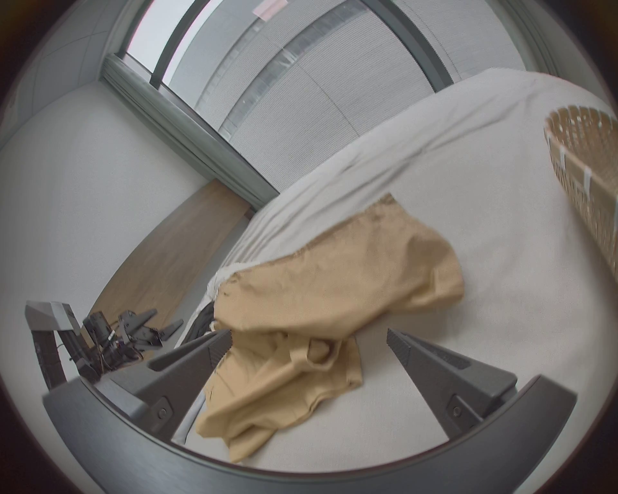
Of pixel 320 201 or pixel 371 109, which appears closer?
pixel 320 201

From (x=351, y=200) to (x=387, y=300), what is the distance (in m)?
0.288

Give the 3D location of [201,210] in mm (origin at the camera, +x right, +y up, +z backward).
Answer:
(-753, 266, -1043)

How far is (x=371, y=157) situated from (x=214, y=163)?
1.161 m

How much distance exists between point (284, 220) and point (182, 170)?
1164 mm

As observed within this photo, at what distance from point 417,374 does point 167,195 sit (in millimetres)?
1455

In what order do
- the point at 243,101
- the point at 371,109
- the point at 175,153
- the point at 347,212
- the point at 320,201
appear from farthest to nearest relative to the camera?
the point at 175,153
the point at 243,101
the point at 371,109
the point at 320,201
the point at 347,212

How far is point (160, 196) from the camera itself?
2.964 ft

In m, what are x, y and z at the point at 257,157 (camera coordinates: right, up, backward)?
(-0.397, 0.701, -1.175)

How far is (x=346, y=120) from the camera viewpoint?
2.856 ft

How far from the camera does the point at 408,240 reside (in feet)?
0.458

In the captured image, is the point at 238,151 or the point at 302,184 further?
the point at 238,151

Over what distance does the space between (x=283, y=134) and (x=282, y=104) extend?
0.673ft

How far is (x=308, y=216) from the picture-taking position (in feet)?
1.588

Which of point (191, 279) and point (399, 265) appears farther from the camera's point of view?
point (191, 279)

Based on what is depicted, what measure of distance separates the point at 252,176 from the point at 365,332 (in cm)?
128.3

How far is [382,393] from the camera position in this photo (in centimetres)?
10.7

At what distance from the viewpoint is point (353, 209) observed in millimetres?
334

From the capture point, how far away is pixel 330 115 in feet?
2.866

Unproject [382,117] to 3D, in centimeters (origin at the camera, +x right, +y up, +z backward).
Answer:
(44.8, 79.0, -80.1)

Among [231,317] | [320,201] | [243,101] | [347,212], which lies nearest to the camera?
[231,317]

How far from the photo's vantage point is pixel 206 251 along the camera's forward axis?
96.3cm

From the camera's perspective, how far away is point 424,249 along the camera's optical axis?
12.7cm
